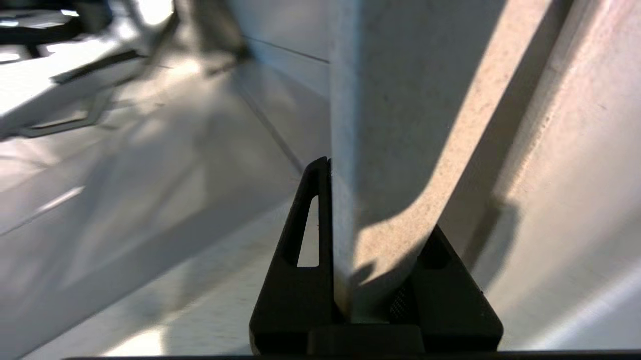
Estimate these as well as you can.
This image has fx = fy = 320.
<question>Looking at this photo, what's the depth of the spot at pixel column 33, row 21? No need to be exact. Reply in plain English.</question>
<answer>Depth: 517 millimetres.</answer>
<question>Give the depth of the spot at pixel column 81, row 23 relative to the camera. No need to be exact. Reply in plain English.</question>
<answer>539 millimetres, roughly.</answer>
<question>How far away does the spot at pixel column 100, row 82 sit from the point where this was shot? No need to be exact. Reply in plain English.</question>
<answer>The camera is 618 millimetres from the spot at pixel column 100, row 82.</answer>
